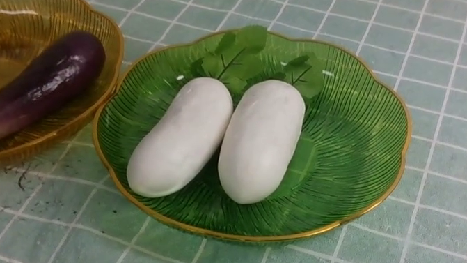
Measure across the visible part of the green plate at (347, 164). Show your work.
Actual span ≈ 24.7 cm
Opposite edges: (110, 100), (401, 173)
Span in the image = sqrt((401 - 110)^2 + (173 - 100)^2) = 300 px
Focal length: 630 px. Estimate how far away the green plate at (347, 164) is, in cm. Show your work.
Depth = focal length * actual span / span in the image = 630 * 24.7 / 300 = 51.9 cm
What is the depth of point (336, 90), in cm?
58.5
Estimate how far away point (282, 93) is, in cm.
51.6
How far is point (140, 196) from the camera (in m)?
0.484
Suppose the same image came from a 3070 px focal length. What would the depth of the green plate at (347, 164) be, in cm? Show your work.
Depth = focal length * actual span / span in the image = 3070 * 24.7 / 300 = 252.8 cm
